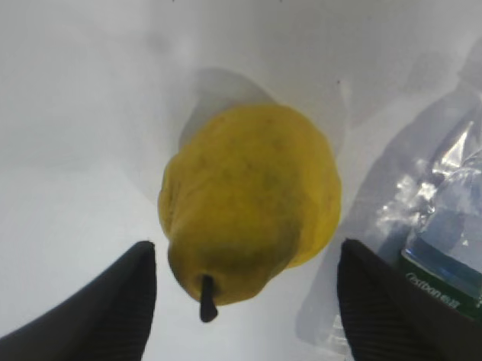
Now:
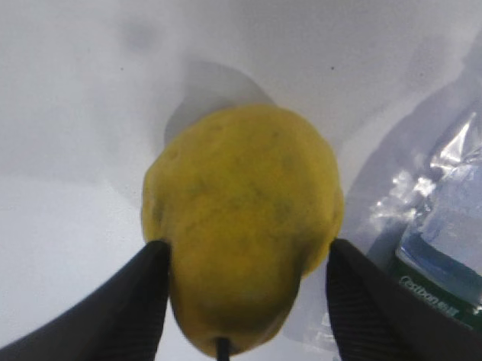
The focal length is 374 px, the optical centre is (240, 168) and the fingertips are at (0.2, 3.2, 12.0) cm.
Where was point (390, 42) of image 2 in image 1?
[391, 56]
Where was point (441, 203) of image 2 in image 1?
[442, 205]
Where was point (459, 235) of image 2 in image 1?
[460, 234]
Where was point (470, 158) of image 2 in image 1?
[468, 162]
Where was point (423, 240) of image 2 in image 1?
[426, 239]
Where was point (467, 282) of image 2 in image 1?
[468, 277]
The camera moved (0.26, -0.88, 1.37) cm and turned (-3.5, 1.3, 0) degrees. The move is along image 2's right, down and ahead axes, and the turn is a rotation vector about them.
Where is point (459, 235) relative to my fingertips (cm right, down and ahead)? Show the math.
In image 1: (460, 234)
Lens distortion: small
Without the rotation = (460, 234) rotated by (3.5, -1.3, 0) degrees = (447, 210)
Shift in y = 210 - 235 = -25 px
Pixels from centre = 210 - 168 = 42 px
Depth = (focal length * move down - pixels from centre * move ahead) / shift = (374 * (-0.88) - 42 * 1.37) / (-25) = (-329.12 - 57.54) / (-25) = -386.66 / (-25) = 15.5 cm
Right of the camera = (x - centre x) * depth / focal length = (459 - 240) * 15.5 / 374 = 9.1 cm
Down from the camera = (y - centre y) * depth / focal length = (235 - 168) * 15.5 / 374 = 2.8 cm
From the fingertips = (right, down, depth) - fingertips = (9.1, 2.8, 15.5) - (0.2, 3.2, 12.0) = (8.9, -0.4, 3.5) cm
Between the fingers? no
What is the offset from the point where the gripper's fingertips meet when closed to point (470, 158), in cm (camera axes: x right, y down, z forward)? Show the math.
In image 1: (468, 162)
Lens distortion: small
Without the rotation = (468, 162) rotated by (3.5, -1.3, 0) degrees = (457, 139)
Shift in y = 139 - 158 = -19 px
Pixels from centre = 139 - 168 = -29 px
Depth = (focal length * move down - pixels from centre * move ahead) / shift = (374 * (-0.88) - (-29) * 1.37) / (-19) = (-329.12 - (-39.73)) / (-19) = -289.39 / (-19) = 15.2 cm
Right of the camera = (x - centre x) * depth / focal length = (470 - 240) * 15.2 / 374 = 9.3 cm
Down from the camera = (y - centre y) * depth / focal length = (158 - 168) * 15.2 / 374 = -0.4 cm
From the fingertips = (right, down, depth) - fingertips = (9.3, -0.4, 15.2) - (0.2, 3.2, 12.0) = (9.1, -3.6, 3.2) cm
Between the fingers? no
